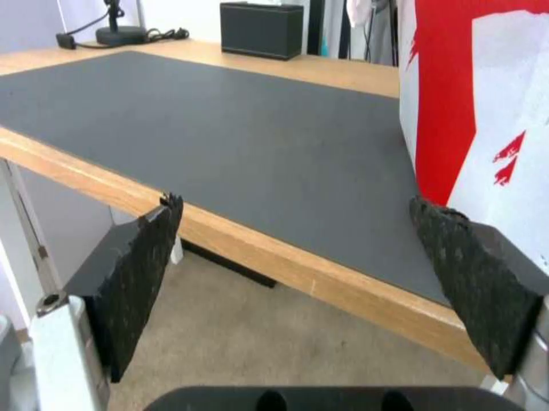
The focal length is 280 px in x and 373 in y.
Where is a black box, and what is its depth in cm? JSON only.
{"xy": [261, 29], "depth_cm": 73.4}
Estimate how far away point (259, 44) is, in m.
0.752
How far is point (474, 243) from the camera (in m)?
0.093
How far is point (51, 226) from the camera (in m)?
1.026
